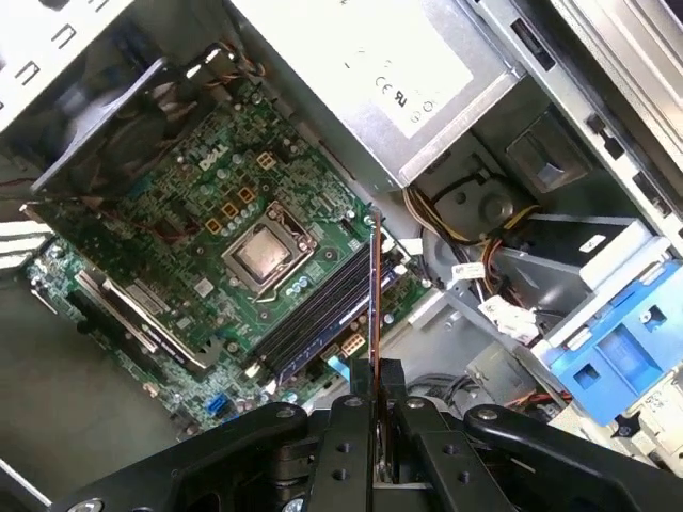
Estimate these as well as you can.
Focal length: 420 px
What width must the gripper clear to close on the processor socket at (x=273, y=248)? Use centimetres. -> 6.8
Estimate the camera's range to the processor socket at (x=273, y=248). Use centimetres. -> 34.4
